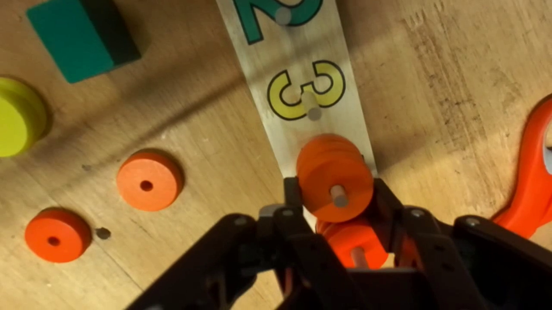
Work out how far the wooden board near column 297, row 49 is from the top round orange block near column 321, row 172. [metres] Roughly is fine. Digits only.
0.07
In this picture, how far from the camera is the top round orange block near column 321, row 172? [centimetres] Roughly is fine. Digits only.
15
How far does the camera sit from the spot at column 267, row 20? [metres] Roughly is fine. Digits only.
0.16
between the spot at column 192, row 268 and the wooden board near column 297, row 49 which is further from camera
wooden board near column 297, row 49
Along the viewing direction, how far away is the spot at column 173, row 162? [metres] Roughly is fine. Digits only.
0.19
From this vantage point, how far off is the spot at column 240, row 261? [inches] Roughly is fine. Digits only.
5
